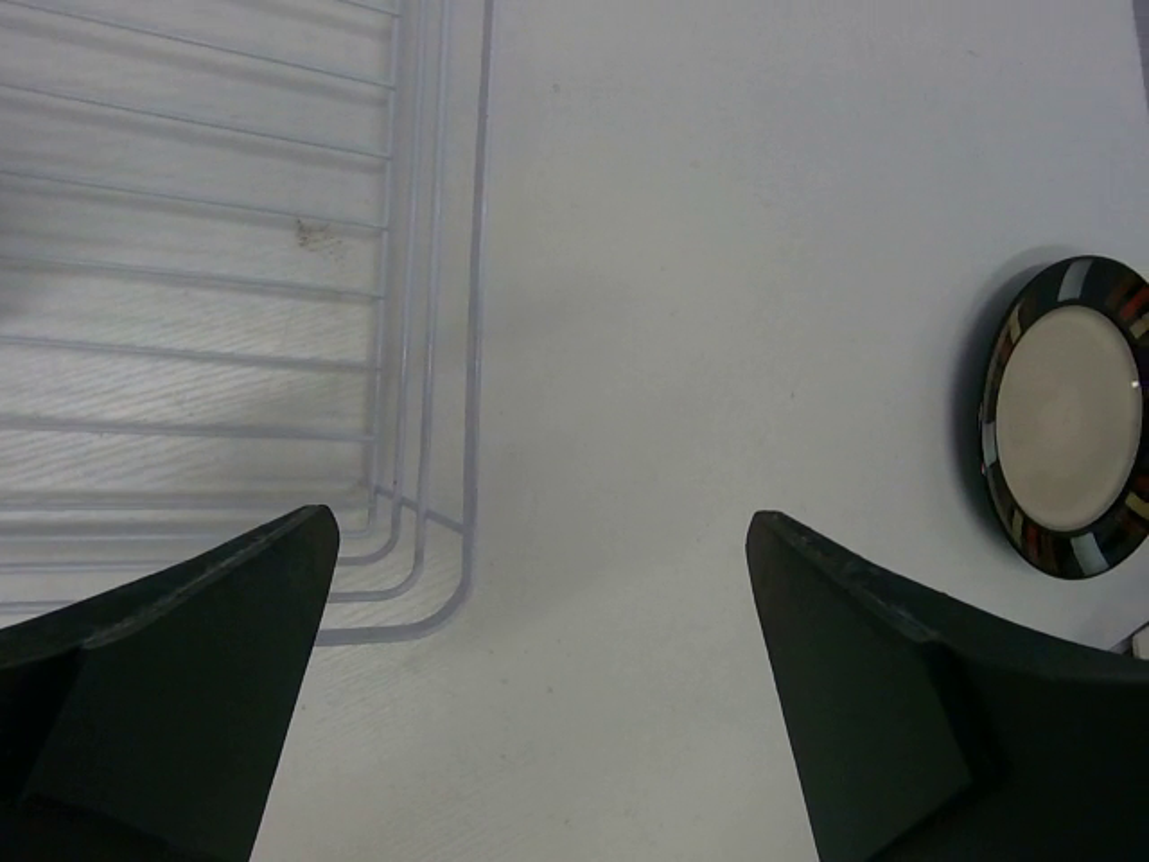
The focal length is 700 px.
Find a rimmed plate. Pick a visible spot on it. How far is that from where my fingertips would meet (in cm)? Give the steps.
Where the fingertips would meet: pixel (541, 522), depth: about 14.9 cm
Rimmed plate: pixel (1063, 421), depth: about 49.7 cm
Forward = object depth - fingertip depth = 49.7 - 14.9 = 34.8 cm
Right of the fingertips: about 36.1 cm
Down from the fingertips: about -3.2 cm
Distance = sqrt(forward^2 + right^2 + down^2) = sqrt(34.8^2 + 36.1^2 + (-3.2)^2) = 50.2 cm
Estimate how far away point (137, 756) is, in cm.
8.2
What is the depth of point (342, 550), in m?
0.318
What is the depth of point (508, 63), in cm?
33.4
